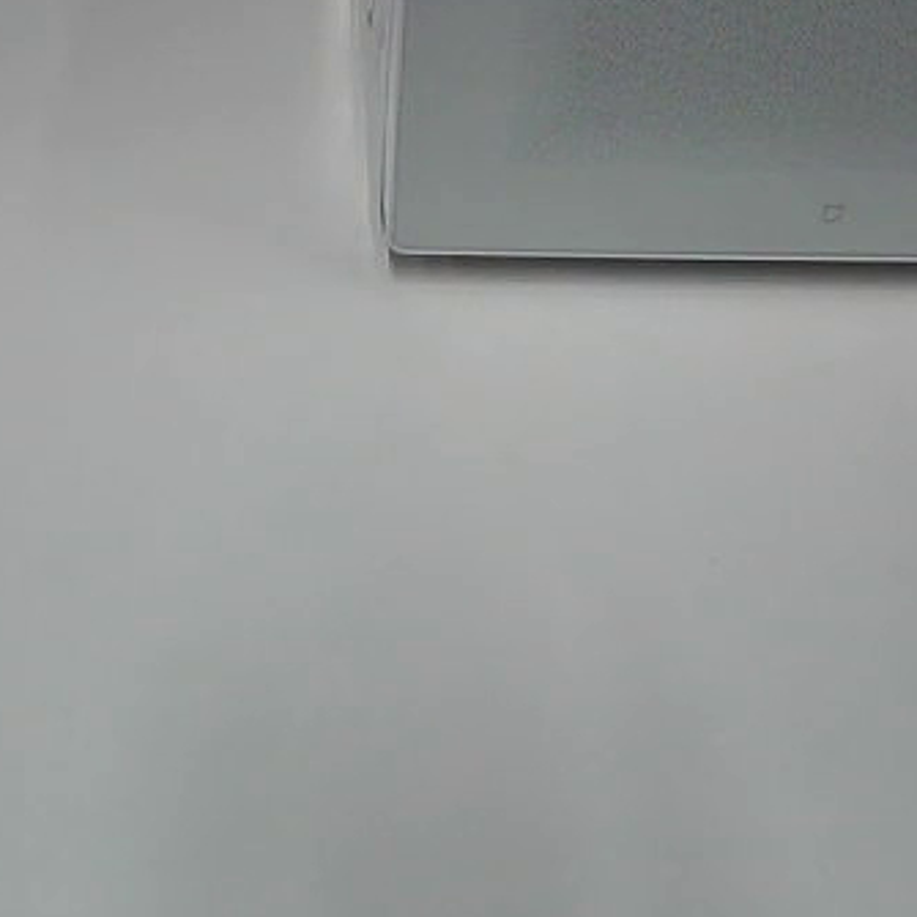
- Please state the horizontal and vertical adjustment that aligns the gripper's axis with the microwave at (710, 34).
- About 97 millimetres right and 28 millimetres up.
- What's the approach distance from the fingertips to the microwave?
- The microwave is 365 millimetres ahead.
